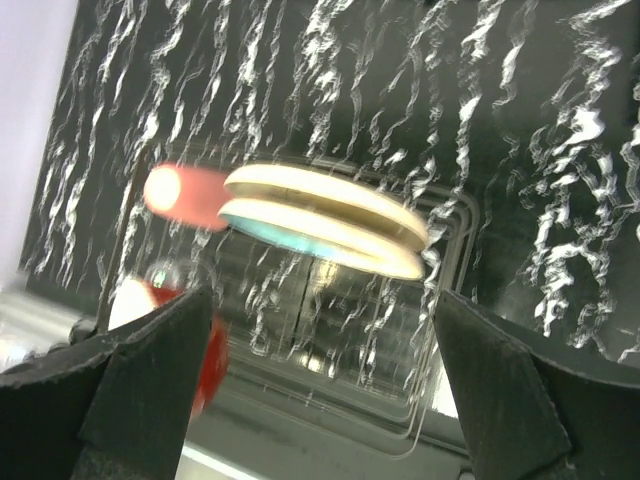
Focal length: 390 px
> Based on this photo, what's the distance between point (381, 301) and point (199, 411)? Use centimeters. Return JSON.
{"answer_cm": 26.9}
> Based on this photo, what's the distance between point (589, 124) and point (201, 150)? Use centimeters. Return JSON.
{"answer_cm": 50.6}
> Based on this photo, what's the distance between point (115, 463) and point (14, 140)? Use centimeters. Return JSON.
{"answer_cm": 80.5}
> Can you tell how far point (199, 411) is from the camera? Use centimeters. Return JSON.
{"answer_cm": 26.9}
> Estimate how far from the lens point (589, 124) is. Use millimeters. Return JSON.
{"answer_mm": 423}
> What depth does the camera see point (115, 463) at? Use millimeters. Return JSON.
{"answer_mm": 83}
